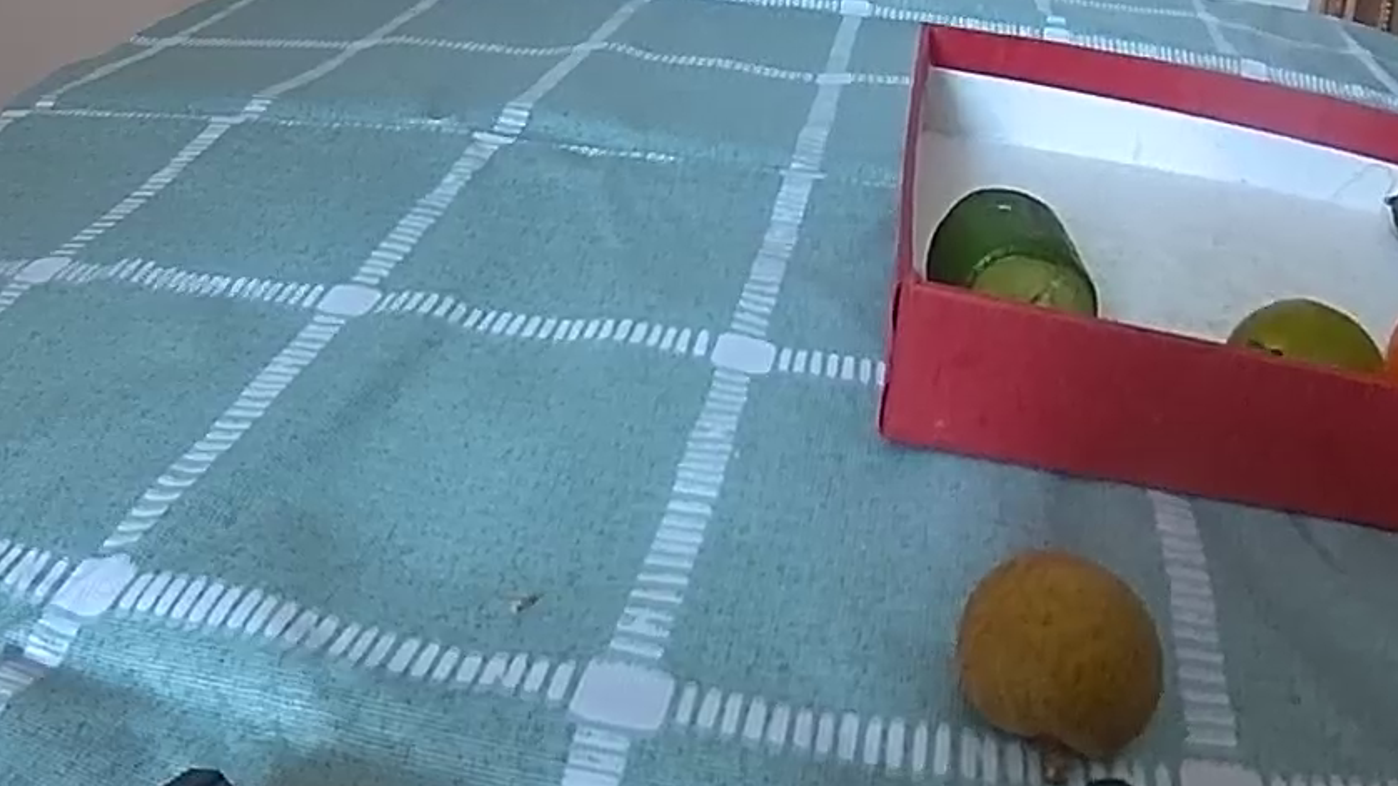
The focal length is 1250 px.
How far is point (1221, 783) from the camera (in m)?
0.163
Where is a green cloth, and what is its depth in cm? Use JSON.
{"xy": [359, 299], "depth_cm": 27.0}
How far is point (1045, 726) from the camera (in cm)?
16.0
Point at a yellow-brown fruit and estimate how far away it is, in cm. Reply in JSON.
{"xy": [1060, 661], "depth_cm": 15.6}
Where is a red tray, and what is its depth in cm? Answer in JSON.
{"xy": [1277, 441], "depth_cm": 20.5}
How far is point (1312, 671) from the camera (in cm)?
18.2
